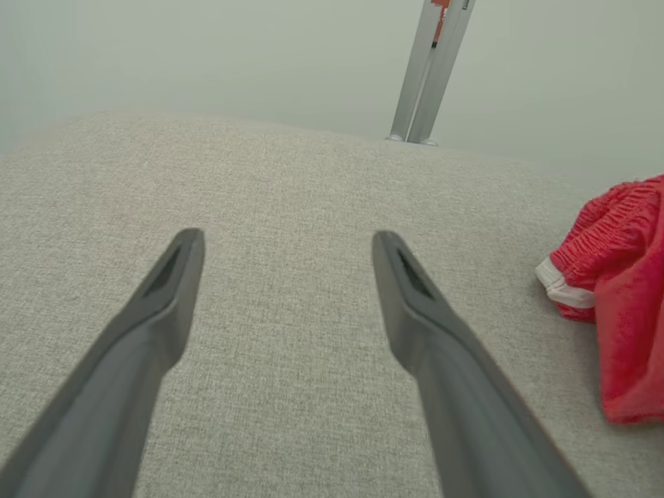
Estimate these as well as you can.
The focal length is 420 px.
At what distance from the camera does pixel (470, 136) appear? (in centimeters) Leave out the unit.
81.5

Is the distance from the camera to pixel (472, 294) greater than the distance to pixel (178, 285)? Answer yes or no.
yes

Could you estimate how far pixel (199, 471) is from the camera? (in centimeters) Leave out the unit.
18.1

